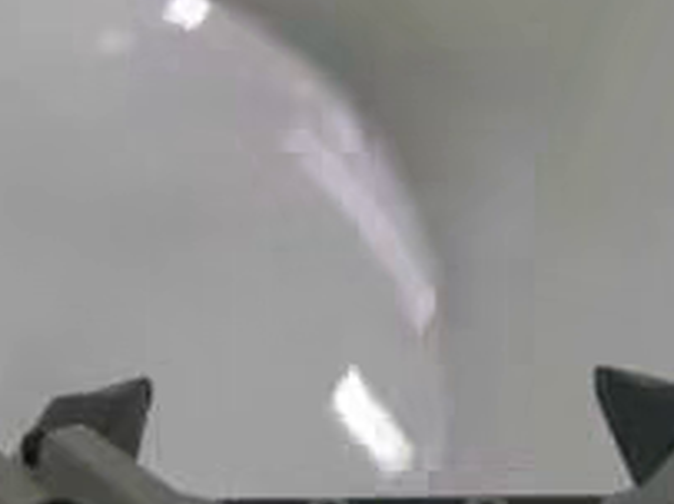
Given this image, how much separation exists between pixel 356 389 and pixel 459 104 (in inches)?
4.93

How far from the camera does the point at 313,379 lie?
44.7 centimetres

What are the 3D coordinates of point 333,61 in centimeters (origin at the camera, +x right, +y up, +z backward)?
(-0.1, 7.7, -43.9)

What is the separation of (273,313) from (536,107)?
0.476ft

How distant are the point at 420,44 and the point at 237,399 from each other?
161 millimetres

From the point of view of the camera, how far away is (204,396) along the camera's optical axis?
17.14 inches

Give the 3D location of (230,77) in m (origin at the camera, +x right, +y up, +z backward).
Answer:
(-0.040, 0.066, -0.410)

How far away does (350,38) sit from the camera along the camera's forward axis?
17.33 inches

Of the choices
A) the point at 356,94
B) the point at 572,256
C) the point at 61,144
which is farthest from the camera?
the point at 572,256

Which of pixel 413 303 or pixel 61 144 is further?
pixel 413 303

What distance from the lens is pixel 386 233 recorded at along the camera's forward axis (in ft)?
1.441

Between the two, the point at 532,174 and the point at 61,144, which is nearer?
the point at 61,144

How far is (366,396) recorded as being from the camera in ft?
1.492

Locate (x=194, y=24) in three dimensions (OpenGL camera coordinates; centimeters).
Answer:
(-5.2, 8.3, -39.7)

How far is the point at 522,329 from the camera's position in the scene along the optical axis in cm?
48.5

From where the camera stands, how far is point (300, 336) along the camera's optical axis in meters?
0.443

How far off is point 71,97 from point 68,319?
0.083 metres

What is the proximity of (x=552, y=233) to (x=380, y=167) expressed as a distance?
0.099 metres

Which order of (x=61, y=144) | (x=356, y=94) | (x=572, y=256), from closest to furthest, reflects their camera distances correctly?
(x=61, y=144)
(x=356, y=94)
(x=572, y=256)

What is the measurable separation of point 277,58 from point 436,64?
7.9cm

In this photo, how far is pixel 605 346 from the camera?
50.2 cm

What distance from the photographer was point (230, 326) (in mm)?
434
